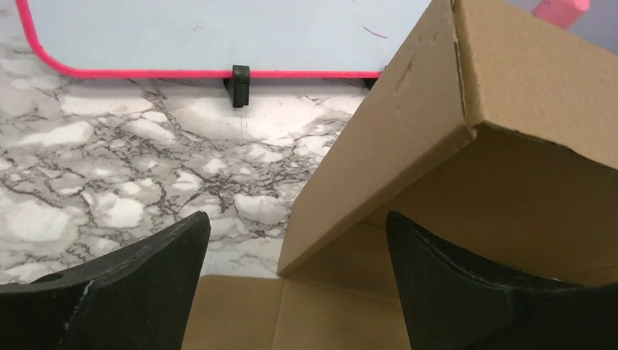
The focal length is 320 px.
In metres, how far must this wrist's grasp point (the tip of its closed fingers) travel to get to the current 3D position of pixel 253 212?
0.091

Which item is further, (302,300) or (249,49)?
(249,49)

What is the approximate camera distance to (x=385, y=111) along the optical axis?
117 millimetres

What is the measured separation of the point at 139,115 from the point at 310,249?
6.94 inches

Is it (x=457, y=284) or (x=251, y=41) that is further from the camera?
(x=251, y=41)

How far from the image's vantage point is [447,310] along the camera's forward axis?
0.085 meters

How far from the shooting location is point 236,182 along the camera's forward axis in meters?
0.240

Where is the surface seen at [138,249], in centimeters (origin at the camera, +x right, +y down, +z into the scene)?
(-5.3, 2.2, 9.7)

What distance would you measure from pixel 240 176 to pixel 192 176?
0.113 ft

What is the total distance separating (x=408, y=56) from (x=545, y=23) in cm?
4.4

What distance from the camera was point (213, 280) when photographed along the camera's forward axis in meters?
0.201

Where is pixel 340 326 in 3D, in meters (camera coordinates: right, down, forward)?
(0.019, 0.100, 0.213)

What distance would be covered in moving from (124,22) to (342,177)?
193mm

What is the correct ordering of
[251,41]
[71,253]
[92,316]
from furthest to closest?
[251,41]
[71,253]
[92,316]

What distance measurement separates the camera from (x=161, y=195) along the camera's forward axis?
0.217 m

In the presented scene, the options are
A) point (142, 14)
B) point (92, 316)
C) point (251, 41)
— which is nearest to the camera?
point (92, 316)

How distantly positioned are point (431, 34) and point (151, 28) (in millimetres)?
207

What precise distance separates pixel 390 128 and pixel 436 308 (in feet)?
0.189

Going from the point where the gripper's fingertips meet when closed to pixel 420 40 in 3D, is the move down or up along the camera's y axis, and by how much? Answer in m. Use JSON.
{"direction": "up", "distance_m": 0.065}

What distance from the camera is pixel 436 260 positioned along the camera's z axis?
92 millimetres

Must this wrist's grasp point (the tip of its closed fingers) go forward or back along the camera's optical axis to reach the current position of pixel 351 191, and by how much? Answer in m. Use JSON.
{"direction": "back", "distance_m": 0.025}

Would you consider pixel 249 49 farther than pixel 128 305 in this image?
Yes

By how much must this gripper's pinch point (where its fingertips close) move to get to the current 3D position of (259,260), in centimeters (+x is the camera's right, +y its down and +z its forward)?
(-2.9, 3.8, 6.8)

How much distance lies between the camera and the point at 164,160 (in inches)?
9.06

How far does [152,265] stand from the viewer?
3.72 inches

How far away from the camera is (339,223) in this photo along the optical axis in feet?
0.417

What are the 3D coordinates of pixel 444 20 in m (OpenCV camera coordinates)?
(0.039, -0.047, 0.092)
